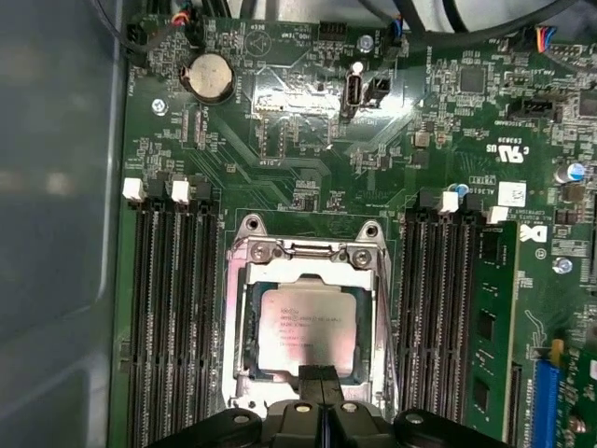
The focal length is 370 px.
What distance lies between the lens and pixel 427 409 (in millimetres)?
172

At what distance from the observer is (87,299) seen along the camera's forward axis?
6.09 inches

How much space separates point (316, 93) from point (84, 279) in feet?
0.427

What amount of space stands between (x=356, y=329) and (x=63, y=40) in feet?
0.532

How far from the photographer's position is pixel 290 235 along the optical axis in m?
0.173

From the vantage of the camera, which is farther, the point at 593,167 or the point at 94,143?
the point at 593,167

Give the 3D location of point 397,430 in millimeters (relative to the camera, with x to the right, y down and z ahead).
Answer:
(29, 58, 106)

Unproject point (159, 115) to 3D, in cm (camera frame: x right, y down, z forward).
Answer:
(-6.4, -5.3, 17.2)

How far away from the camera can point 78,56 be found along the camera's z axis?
0.139 meters

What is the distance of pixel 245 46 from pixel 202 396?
0.165 metres

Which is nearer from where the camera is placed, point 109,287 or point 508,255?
point 508,255

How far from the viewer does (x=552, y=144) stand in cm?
17.5

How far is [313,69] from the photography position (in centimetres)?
17.3

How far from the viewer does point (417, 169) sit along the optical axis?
0.571 ft

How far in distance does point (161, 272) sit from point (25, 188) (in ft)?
0.225

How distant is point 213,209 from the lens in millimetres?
171

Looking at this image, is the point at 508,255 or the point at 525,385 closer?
the point at 508,255

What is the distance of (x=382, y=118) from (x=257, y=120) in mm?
59

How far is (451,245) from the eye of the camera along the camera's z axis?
0.559 ft

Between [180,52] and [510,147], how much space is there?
0.533ft

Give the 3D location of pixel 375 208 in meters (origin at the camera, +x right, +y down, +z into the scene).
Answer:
(0.037, -0.009, 0.174)
